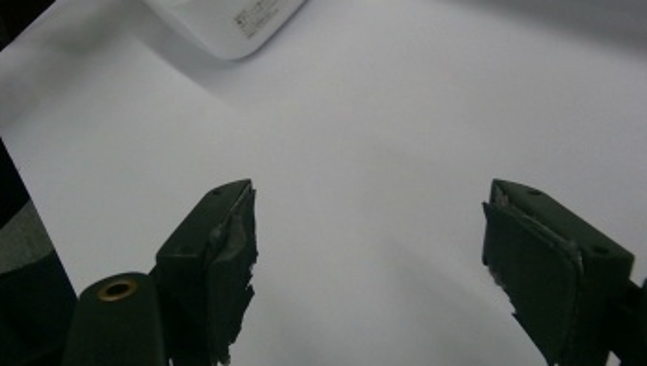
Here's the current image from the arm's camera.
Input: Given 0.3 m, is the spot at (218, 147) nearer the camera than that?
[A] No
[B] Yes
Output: B
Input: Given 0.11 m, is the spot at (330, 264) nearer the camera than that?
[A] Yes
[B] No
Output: B
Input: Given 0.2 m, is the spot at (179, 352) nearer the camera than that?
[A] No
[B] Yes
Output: B
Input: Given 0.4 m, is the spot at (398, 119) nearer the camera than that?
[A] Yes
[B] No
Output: A
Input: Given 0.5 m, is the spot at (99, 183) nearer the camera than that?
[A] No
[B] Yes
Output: B
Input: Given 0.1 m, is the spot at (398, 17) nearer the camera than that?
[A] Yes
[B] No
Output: B
